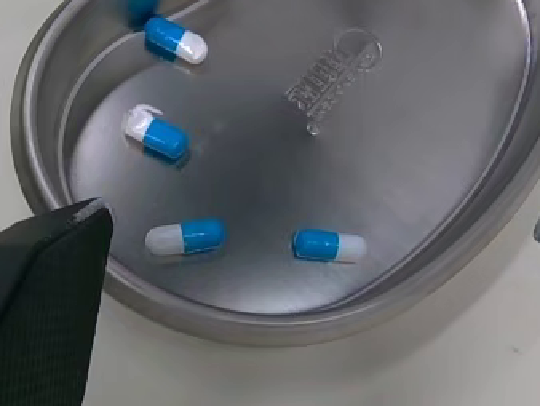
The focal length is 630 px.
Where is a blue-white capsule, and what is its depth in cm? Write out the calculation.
Position in the image: (310, 242)
Edges: (292, 242), (367, 250)
Size in the image = √((367 - 292)² + (250 - 242)²) = 75 px
Physical size ≈ 2.0 cm
Distance = focal length · physical size / size in the image = 630 · 2.0 / 75 = 16.8 cm
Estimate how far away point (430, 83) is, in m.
0.190
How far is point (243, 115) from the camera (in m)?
0.174
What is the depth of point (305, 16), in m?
0.189
